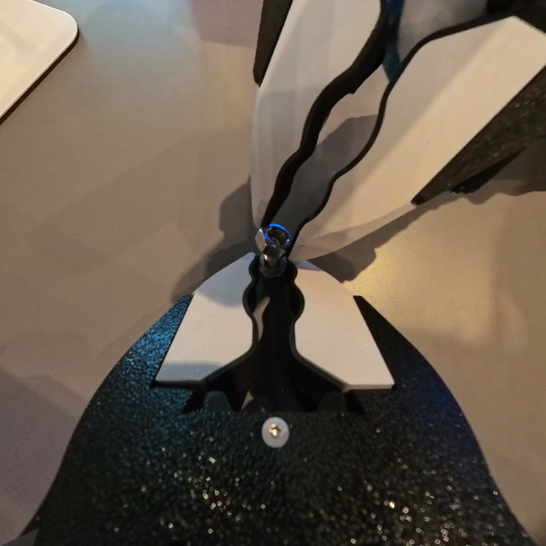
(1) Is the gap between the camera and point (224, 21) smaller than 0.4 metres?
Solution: Yep
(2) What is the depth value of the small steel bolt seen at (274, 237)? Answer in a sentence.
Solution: From the lens, the small steel bolt seen at (274, 237) is about 0.11 metres away.
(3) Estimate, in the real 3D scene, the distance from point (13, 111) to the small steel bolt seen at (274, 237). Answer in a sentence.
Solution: The distance from point (13, 111) to the small steel bolt seen at (274, 237) is 0.25 metres.
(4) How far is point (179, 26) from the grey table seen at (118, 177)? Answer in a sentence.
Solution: As the crow flies, point (179, 26) to the grey table seen at (118, 177) is 0.16 metres.
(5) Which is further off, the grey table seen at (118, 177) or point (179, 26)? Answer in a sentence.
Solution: Ranking the grey table seen at (118, 177) and point (179, 26) by depth, the farther comes out as point (179, 26).
